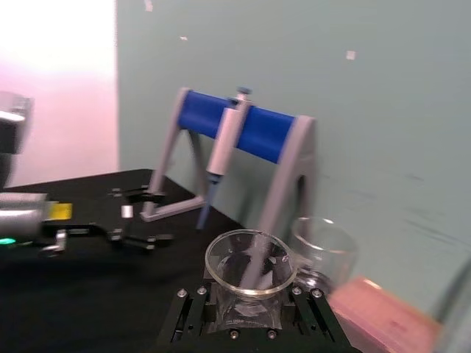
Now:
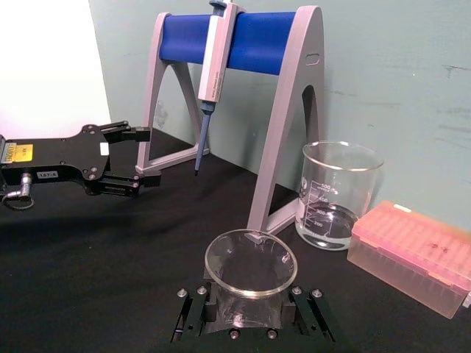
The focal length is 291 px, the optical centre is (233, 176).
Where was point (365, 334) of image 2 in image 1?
out of view
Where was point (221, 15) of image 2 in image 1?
[235, 108]
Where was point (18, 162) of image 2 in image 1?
[57, 220]
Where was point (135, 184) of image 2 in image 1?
[150, 247]
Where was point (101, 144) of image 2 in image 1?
[124, 207]
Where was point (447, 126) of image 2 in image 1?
[411, 221]
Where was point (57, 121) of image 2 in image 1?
[70, 153]
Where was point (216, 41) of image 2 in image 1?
[229, 128]
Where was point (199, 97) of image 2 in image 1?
[210, 170]
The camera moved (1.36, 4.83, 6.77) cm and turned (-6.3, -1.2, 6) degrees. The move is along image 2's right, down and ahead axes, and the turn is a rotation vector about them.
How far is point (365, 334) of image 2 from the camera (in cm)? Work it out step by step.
Same point in image 1: out of view, so can't triangulate
Estimated depth ~ 26.8 cm
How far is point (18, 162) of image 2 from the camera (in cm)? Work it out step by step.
Same point in image 1: (57, 220)
Lens distortion: small
With the camera's turn undone = (57, 220) rotated by (6.3, 1.2, -6) degrees = (71, 205)
Parallax in x = 71 - 18 = 53 px
Pixels from centre = 71 - 233 = -162 px
Depth = (focal length * move right - pixels from centre * move ahead) / parallax = (291 * 1.36 - (-162) * 6.77) / 53 = (395.76 - (-1096.74)) / 53 = 1492.5 / 53 = 28.2 cm
